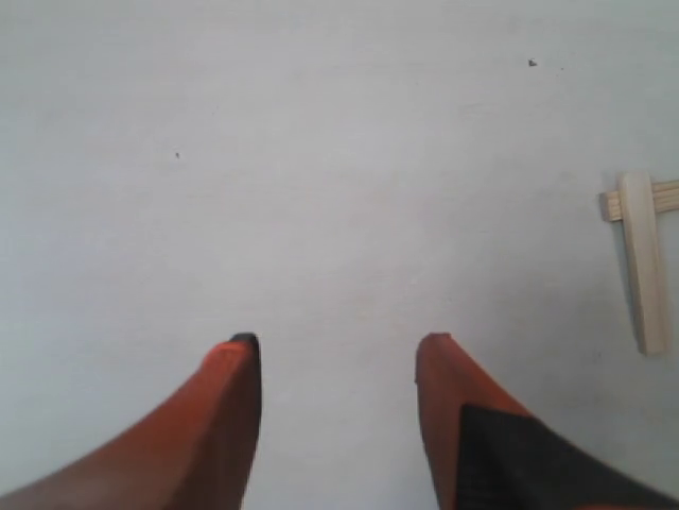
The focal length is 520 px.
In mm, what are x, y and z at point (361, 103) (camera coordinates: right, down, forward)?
(13, -74, 301)

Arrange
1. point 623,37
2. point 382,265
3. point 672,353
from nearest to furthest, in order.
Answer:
point 382,265 → point 672,353 → point 623,37

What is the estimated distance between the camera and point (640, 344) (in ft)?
1.031

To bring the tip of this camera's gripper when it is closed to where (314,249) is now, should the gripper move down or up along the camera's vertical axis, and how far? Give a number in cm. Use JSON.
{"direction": "up", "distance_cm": 2.2}

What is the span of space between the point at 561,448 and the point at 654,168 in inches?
12.58

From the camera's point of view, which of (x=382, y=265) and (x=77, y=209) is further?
(x=382, y=265)

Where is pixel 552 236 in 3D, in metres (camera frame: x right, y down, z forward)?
(0.128, 0.003, 0.314)

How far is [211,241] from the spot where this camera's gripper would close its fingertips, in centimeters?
17.1

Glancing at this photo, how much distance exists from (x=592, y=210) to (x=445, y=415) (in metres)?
0.266

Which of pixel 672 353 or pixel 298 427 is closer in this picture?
pixel 298 427

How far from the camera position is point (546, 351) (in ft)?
0.998

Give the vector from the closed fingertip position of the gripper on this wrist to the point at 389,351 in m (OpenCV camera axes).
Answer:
(0.027, 0.034, 0.168)

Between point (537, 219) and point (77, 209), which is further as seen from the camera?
point (537, 219)

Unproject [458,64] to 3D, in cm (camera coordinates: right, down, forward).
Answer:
(7.3, -10.1, 31.7)

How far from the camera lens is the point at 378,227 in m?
0.295

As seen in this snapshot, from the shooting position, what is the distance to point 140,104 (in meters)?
0.275

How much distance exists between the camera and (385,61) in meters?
0.307

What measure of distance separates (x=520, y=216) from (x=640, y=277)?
8.2cm

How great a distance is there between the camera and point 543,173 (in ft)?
1.047

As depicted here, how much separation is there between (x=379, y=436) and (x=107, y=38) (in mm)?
254

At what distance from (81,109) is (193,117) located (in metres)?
0.055

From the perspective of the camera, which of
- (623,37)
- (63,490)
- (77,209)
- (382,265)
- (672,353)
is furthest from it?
(623,37)

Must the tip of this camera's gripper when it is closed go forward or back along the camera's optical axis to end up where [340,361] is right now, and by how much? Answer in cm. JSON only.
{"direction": "forward", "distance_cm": 16.2}

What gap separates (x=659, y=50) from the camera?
34.9 cm

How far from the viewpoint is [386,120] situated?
30.3 cm

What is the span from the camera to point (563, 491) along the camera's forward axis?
6.3 cm

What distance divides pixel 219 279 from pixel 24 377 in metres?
0.099
